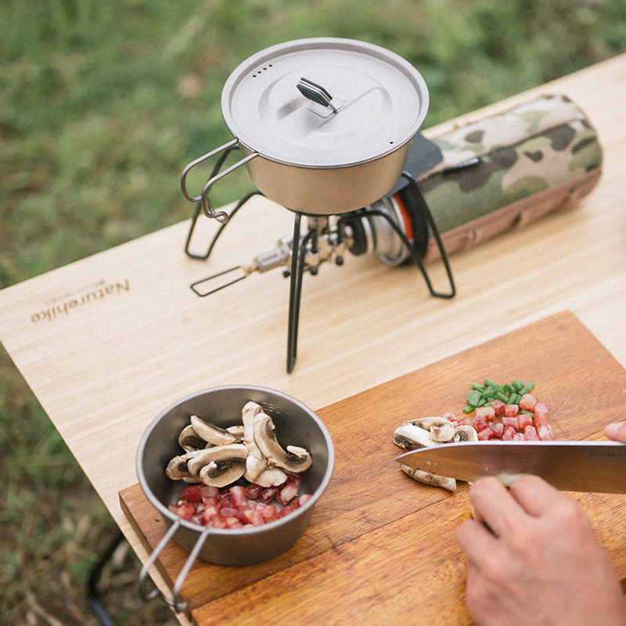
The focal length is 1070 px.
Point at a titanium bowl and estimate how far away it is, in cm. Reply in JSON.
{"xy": [223, 417], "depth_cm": 70.0}
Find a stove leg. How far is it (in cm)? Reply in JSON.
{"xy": [295, 291], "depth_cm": 75.9}
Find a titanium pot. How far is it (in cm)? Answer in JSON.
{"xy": [319, 124], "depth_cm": 69.5}
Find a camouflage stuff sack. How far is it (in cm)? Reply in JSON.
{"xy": [510, 170], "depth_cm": 83.2}
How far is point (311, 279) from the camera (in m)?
0.862
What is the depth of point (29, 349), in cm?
80.5
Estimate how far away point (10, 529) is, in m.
0.999
